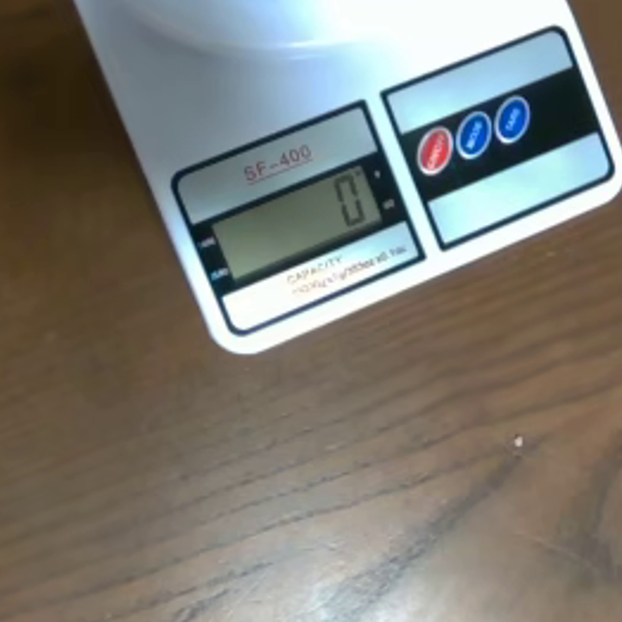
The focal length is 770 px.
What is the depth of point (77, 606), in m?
0.24
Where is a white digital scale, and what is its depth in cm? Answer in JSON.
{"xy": [366, 122], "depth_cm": 24.8}
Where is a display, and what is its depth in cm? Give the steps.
Pixel: (326, 212)
Edges: (224, 251), (372, 193)
Apparent span = sqrt((372 - 224)**2 + (251 - 193)**2) = 159 px
Real span ~ 5.1 cm
Distance = focal length * real span / apparent span = 770 * 5.1 / 159 = 24.7 cm
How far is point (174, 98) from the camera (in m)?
0.24
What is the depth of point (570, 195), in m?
0.26
